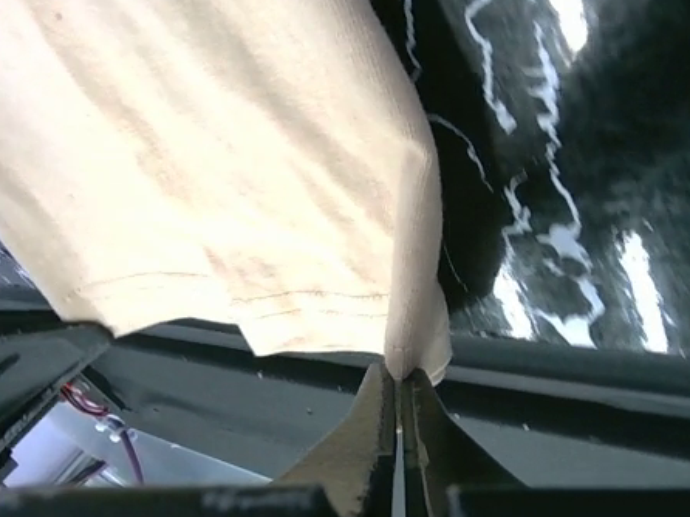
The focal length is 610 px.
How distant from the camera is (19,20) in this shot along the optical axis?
0.181 metres

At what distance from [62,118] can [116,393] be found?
1.057 ft

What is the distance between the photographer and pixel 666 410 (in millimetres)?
163

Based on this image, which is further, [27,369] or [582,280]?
[27,369]

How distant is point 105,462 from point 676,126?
0.740 m

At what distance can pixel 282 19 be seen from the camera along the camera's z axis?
5.08 inches

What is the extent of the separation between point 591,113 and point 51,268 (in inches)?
9.02

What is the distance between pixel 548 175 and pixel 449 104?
25 mm

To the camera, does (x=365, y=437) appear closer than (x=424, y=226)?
Yes

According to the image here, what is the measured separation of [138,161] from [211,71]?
0.056 meters

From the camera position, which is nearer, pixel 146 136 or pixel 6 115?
pixel 146 136

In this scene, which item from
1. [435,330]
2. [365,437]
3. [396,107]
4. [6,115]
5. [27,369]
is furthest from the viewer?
[27,369]

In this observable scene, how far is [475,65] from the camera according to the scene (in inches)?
4.46

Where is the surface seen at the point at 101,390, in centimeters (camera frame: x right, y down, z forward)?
(-18.6, 10.2, 47.6)

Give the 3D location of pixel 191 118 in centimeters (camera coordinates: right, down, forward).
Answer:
(-4.0, -3.6, 16.6)

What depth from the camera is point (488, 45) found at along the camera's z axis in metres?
0.109

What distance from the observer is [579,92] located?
0.345ft

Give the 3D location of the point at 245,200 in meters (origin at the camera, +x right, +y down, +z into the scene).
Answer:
(-0.028, -0.016, 0.176)

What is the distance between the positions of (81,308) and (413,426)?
21.4 cm

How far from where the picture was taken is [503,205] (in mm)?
133

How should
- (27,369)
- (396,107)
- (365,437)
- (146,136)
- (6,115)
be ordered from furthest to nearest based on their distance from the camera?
1. (27,369)
2. (6,115)
3. (146,136)
4. (396,107)
5. (365,437)

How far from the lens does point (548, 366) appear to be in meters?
0.180

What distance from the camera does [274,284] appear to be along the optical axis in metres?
0.196
